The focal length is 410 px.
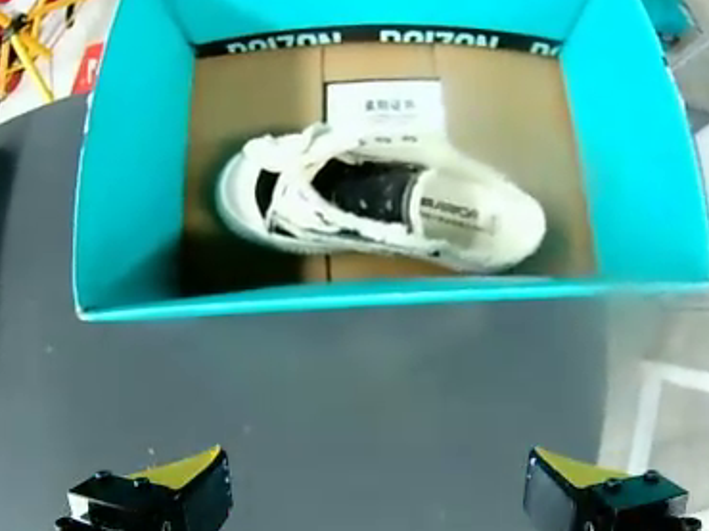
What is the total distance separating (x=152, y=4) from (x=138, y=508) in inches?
14.66

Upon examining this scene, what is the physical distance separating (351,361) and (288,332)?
0.061 meters

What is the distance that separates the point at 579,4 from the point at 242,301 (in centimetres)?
38.1

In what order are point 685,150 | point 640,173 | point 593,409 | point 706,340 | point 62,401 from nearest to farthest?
point 685,150, point 640,173, point 593,409, point 62,401, point 706,340

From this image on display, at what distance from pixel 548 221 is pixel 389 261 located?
0.151 meters

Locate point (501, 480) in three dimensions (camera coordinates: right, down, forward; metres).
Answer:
(0.136, 0.198, 0.322)

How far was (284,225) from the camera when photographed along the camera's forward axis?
0.955 ft

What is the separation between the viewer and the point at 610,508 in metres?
0.059

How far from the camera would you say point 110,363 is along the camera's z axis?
35.5cm

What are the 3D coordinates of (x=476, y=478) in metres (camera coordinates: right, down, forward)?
(0.111, 0.194, 0.324)

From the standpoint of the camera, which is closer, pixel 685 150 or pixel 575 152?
pixel 685 150

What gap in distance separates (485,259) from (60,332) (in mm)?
441

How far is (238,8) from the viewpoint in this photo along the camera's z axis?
1.017 feet

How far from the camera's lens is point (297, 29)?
34.5 cm

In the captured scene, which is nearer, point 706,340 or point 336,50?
point 336,50

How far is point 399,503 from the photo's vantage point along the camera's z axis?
1.066 ft

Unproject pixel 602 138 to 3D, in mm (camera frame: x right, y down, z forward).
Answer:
(216, -120, 300)

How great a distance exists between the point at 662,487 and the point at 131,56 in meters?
0.380

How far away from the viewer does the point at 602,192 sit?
12.18 inches

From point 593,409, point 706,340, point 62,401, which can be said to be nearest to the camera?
point 593,409

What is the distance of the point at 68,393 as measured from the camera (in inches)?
13.96

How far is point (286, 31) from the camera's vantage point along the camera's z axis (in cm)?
34.7
